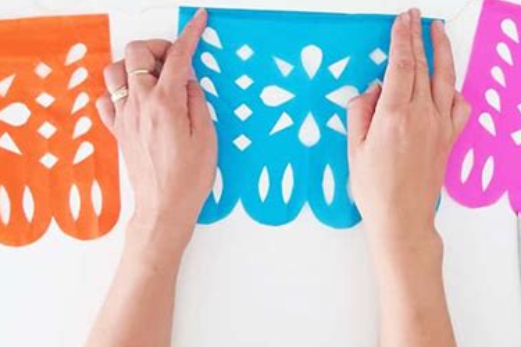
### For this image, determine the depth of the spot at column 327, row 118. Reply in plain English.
About 675 millimeters.

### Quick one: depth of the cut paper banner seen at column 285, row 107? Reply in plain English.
I'd say 674 millimeters.

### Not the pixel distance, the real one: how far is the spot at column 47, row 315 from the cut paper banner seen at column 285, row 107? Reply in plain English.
Around 249 millimeters, point to point.

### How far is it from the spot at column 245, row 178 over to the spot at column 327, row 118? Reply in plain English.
It's about 83 millimeters.

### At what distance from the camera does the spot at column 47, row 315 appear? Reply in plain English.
Approximately 644 millimeters.

